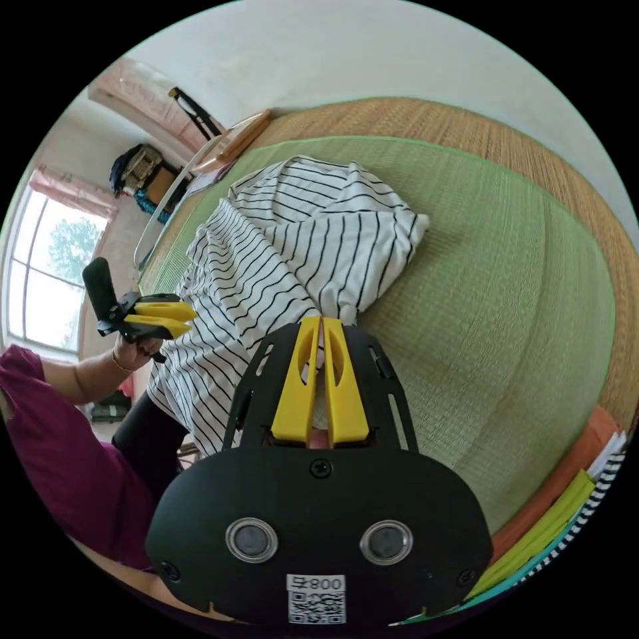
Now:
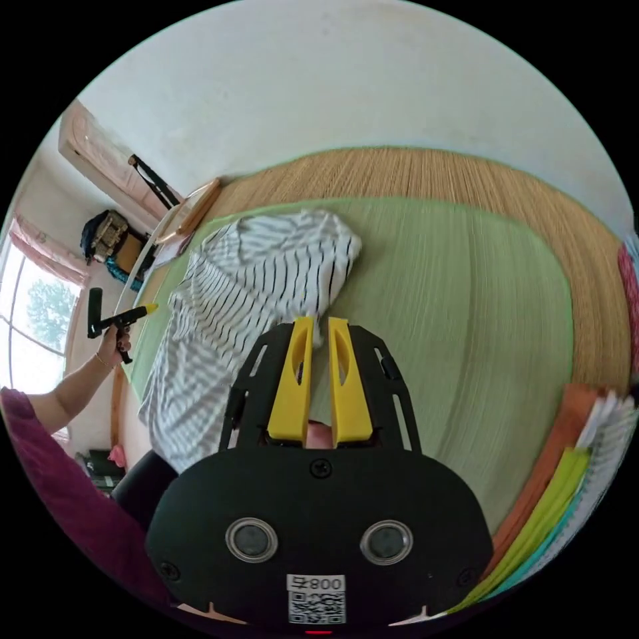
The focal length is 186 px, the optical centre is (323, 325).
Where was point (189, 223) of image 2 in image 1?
[231, 150]
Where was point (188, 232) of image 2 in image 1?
[230, 159]
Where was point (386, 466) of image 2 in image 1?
on the gripper
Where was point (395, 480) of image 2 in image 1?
on the gripper
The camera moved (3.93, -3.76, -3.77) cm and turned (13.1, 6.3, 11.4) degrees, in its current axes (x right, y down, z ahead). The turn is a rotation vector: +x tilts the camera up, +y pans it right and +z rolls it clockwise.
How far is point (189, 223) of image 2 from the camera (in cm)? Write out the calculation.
Same point in image 1: (231, 150)
Lens distortion: too large to triangulate
Depth by eye ~ 58.4 cm
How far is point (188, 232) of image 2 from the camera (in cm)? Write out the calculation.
Same point in image 1: (230, 159)
Lens distortion: too large to triangulate
Depth by eye ~ 59.6 cm
